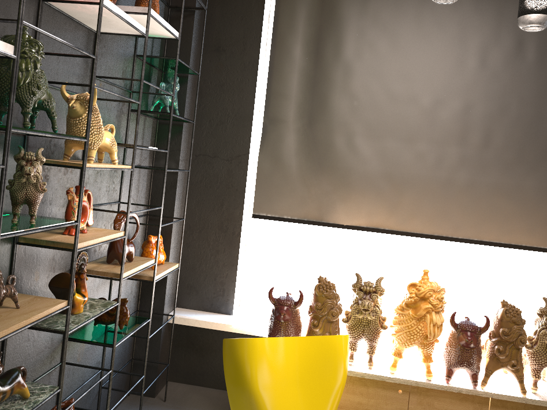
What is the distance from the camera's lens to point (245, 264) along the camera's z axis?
4.14m

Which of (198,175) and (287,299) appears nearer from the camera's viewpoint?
(287,299)

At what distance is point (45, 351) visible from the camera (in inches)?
97.6

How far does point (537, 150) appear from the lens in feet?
11.7

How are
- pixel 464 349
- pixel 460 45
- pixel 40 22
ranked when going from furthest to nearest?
pixel 460 45 > pixel 464 349 > pixel 40 22

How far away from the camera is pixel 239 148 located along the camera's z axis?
380 centimetres

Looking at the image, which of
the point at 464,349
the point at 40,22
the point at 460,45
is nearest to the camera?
the point at 40,22

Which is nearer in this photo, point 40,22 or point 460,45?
point 40,22

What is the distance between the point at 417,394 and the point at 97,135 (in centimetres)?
235

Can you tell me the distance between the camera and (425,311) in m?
3.00

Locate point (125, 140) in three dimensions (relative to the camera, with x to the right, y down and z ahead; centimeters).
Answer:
(-89, -39, 305)

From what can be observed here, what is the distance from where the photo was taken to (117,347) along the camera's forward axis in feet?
11.0

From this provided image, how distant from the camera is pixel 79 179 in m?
2.56

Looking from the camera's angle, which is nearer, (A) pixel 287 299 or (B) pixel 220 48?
(A) pixel 287 299

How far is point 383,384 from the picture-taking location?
316cm

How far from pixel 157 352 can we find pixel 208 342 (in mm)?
414

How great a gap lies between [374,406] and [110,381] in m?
1.56

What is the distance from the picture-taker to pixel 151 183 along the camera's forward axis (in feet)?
11.7

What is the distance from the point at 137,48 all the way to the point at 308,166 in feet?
4.82

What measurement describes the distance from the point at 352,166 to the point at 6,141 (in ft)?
8.37

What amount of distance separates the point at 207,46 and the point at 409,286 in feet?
7.36

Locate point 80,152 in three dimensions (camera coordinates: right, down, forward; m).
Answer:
(-0.97, -0.26, 2.54)

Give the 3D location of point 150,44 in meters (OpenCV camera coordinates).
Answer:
(-0.80, -1.04, 3.23)
